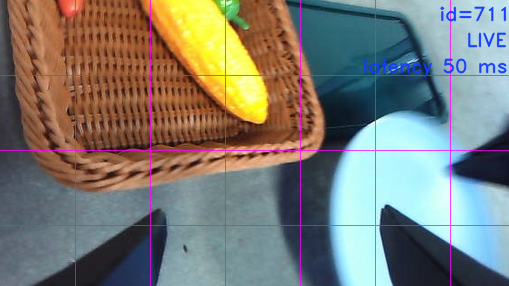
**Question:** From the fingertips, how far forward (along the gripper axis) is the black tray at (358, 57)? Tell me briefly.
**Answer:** Around 36.8 centimeters forward.

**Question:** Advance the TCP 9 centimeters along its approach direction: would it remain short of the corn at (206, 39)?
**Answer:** Yes.

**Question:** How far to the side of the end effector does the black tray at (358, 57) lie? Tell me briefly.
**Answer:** 9.7 centimeters right to line up with the black tray at (358, 57).

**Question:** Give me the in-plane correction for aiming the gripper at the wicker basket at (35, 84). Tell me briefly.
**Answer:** 12.3 centimeters left and 1.5 centimeters up, then it's aligned.

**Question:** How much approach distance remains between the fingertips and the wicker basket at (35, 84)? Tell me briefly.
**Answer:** 9.8 centimeters or so.

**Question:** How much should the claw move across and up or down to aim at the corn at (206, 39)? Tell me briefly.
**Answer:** Jog 5.0 centimeters left and 2.3 centimeters up.

